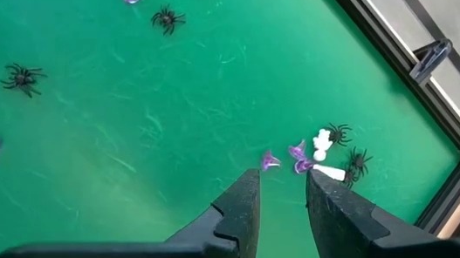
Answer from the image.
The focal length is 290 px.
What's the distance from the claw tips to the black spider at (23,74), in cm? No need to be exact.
28 centimetres
